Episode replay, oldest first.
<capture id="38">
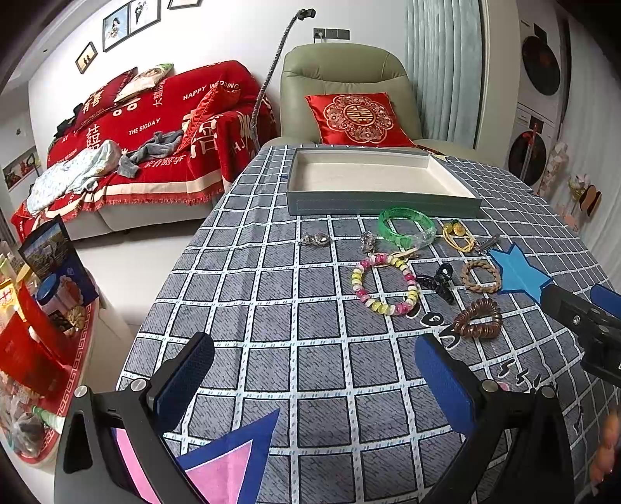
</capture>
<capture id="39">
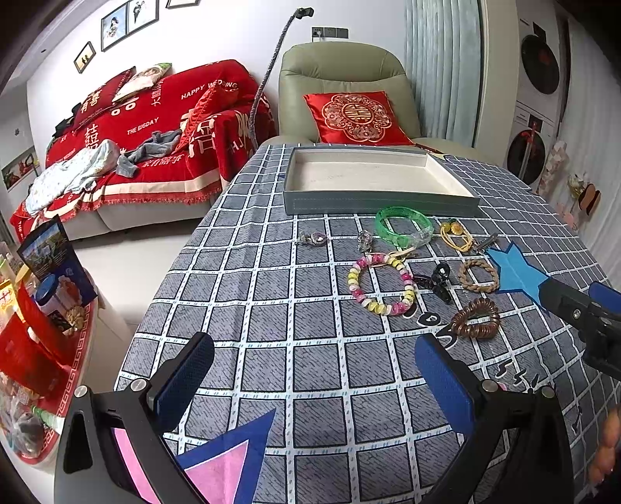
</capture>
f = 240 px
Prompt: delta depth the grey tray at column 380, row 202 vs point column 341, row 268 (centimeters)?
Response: Approx. 5.7 cm

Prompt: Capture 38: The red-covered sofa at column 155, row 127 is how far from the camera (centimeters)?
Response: Approx. 119.0 cm

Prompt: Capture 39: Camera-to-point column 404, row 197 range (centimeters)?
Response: Approx. 28.9 cm

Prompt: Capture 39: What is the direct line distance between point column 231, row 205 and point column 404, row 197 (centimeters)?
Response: Approx. 25.0 cm

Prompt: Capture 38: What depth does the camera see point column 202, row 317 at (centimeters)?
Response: Approx. 20.0 cm

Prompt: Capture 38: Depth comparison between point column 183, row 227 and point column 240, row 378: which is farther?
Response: Point column 183, row 227

